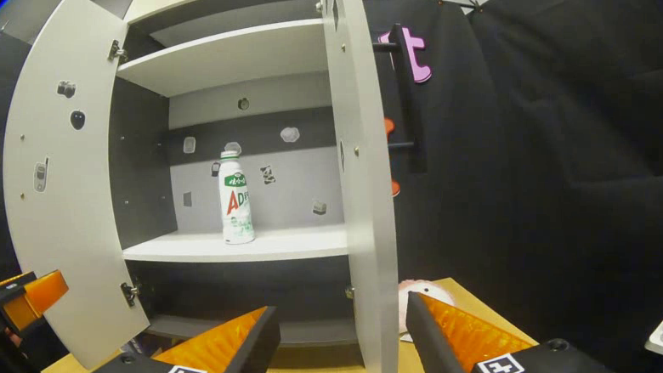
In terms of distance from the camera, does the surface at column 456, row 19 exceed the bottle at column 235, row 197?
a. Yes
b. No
a
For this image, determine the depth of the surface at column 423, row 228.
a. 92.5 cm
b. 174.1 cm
a
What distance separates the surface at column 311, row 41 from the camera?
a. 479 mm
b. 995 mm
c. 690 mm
a
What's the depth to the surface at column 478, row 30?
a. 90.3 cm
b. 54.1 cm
a
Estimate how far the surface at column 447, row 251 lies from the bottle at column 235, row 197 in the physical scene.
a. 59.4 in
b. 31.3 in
b
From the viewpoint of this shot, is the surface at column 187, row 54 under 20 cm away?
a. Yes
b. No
b
